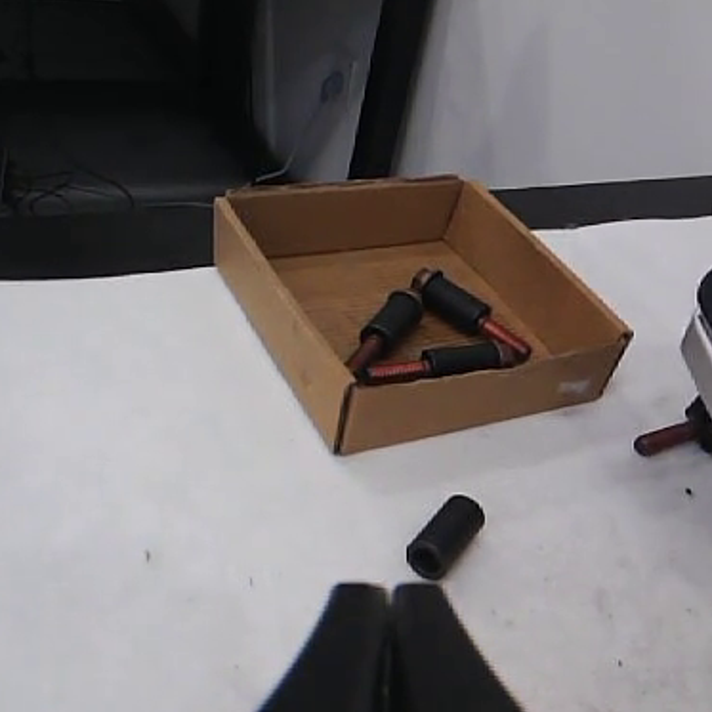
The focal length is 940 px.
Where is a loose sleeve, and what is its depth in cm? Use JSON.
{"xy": [445, 535], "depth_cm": 35.8}
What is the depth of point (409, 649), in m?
0.10
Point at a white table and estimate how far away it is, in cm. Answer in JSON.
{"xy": [52, 480], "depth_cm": 36.2}
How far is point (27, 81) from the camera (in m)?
2.10
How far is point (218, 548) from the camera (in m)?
0.35
